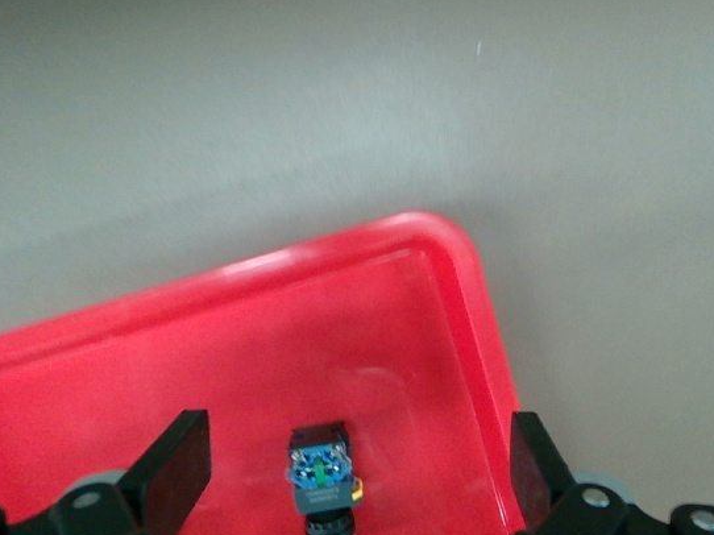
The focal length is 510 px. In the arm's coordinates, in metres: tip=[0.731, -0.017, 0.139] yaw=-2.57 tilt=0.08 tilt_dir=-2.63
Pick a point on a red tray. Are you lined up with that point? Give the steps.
Red tray: at (361, 326)
Spot straight below the gripper: (356, 310)
Error right in the picture ~ 0.002 m
Error up in the picture ~ -0.010 m
Picture right, in the arm's axes = (cos(yaw), sin(yaw)) = (cos(-2.57), sin(-2.57)) = (-0.841, -0.541)
Picture up, in the arm's axes = (-sin(yaw), cos(yaw)) = (0.541, -0.841)
Move = error right * picture right + error up * picture up = 0.002 * (-0.841, -0.541) + (-0.010) * (0.541, -0.841) = (-0.007, 0.007) m
New position = tip + move = (0.731, -0.017) + (-0.007, 0.007) = (0.724, -0.010) m
Distance to move = sqrt((-0.007)**2 + 0.007**2) = 0.010 m
Lined up (within 0.02 m)? 0.010 < 0.02, so yes
